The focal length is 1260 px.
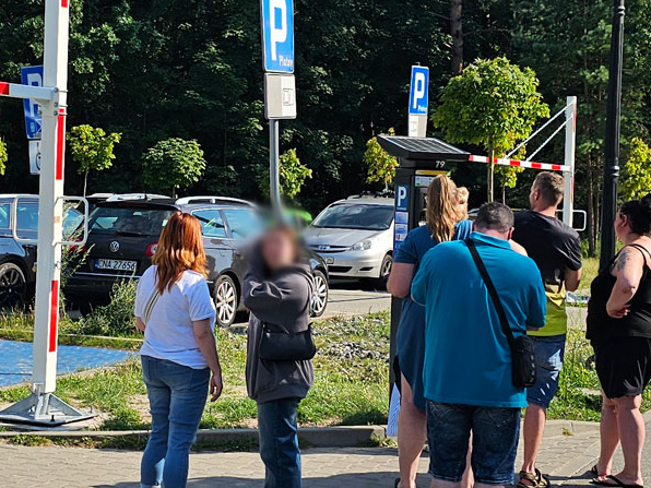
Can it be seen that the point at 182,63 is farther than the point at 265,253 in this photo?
Yes

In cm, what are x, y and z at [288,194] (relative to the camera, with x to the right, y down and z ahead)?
(-18, -24, 642)

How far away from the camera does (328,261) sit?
71.3 ft

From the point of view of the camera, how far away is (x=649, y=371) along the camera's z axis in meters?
7.50

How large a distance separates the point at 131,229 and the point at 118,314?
1247 millimetres

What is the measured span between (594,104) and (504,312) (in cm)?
3733

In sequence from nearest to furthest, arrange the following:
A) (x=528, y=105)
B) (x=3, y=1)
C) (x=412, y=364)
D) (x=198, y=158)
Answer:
(x=412, y=364)
(x=528, y=105)
(x=198, y=158)
(x=3, y=1)

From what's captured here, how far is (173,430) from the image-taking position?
21.3 ft

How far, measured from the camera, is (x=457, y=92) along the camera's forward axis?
103ft

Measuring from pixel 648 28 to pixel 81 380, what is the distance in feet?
103

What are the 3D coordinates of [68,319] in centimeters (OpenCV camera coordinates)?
(-305, 92, 1574)

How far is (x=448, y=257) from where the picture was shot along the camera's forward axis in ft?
19.5

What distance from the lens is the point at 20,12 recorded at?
44.1 metres

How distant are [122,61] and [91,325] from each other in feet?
106

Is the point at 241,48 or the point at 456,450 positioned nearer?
the point at 456,450

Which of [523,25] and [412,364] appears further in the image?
[523,25]

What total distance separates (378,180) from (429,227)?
31.4 metres

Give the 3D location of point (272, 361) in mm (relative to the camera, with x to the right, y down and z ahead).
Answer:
(-252, 576, 6227)

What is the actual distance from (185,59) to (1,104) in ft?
22.0

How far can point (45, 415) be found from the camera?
383 inches

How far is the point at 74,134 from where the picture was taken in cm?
4048

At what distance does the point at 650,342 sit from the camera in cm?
746

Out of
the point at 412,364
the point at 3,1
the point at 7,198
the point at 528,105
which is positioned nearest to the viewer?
the point at 412,364
